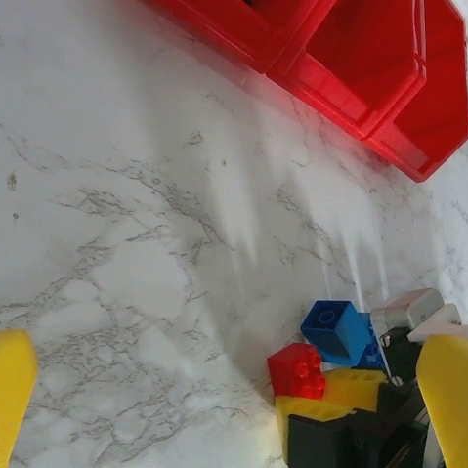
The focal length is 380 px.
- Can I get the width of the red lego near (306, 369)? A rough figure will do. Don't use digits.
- four centimetres
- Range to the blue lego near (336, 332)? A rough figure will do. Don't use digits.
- twenty-seven centimetres
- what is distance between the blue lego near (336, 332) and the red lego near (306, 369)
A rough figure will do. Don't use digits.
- four centimetres
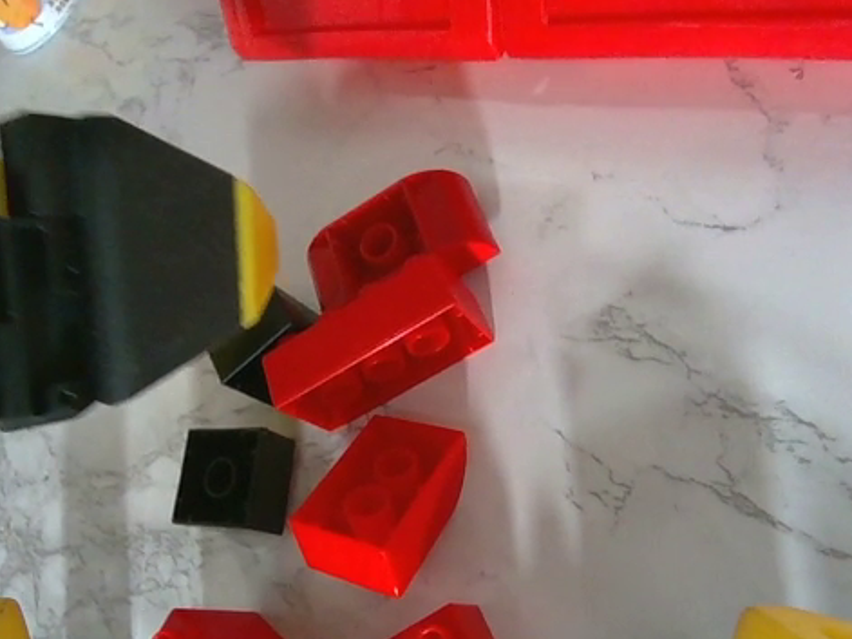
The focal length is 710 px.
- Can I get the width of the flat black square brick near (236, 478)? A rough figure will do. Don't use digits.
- four centimetres
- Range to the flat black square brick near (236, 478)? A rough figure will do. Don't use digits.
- twenty-three centimetres
